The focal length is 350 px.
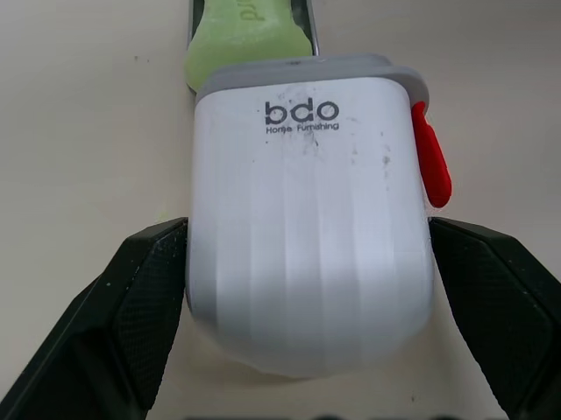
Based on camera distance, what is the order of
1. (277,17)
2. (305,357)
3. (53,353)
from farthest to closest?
(277,17) → (305,357) → (53,353)

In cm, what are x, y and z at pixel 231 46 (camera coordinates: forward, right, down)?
(12.3, -1.8, -5.8)

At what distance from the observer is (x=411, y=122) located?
0.094m

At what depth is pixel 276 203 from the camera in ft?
0.258

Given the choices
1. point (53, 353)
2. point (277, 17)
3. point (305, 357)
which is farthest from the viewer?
point (277, 17)

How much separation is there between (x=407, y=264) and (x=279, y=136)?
0.141ft

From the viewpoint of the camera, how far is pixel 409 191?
0.275 ft

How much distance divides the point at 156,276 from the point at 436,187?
0.077 meters

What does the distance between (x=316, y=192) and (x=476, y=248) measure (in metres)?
0.038

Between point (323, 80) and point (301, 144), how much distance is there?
0.020 meters

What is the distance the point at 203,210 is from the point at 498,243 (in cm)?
6.6

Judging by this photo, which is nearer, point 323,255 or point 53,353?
point 53,353

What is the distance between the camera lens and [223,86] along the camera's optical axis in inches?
3.66

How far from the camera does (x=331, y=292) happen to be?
72 millimetres

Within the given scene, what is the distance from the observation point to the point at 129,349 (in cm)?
6.2

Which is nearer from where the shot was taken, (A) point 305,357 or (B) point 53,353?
(B) point 53,353

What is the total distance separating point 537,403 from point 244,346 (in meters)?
0.056

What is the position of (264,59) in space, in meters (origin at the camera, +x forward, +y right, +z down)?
(0.125, -0.006, -0.055)

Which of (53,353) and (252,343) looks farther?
(252,343)

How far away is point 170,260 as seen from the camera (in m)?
0.085

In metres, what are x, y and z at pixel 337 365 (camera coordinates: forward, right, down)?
(0.075, 0.012, 0.034)

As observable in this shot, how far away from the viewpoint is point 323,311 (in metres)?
0.072

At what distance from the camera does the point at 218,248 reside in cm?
7.8
